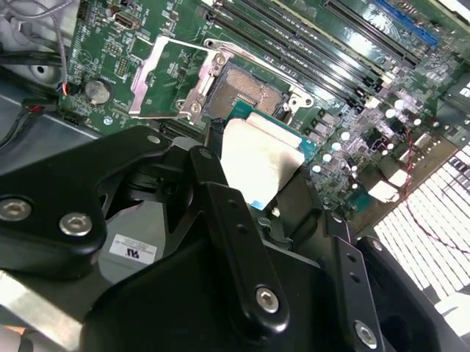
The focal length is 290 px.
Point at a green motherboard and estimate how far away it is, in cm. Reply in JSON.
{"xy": [376, 64], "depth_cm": 22.9}
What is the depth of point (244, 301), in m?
0.060
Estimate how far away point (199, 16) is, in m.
0.213
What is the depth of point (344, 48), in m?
0.223
